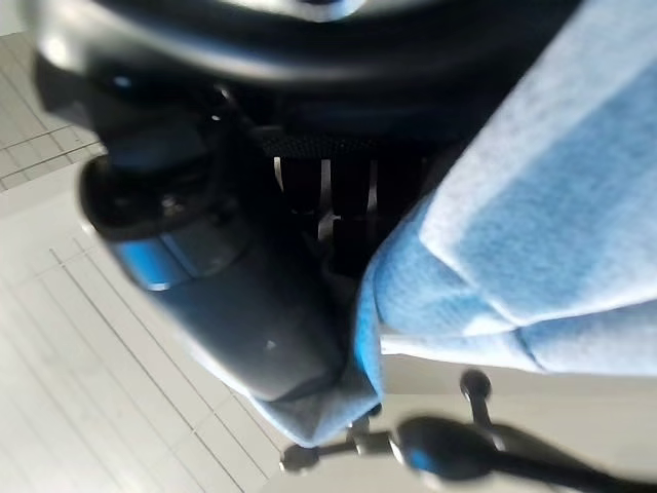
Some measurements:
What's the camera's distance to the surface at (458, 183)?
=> Around 5.9 centimeters
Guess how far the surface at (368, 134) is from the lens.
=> Around 7.0 centimeters
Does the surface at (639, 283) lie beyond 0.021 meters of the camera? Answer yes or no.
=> Yes
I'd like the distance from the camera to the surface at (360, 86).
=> Around 6.1 centimeters
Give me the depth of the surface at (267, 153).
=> Around 7.8 centimeters
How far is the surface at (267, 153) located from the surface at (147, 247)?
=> Around 3.6 centimeters
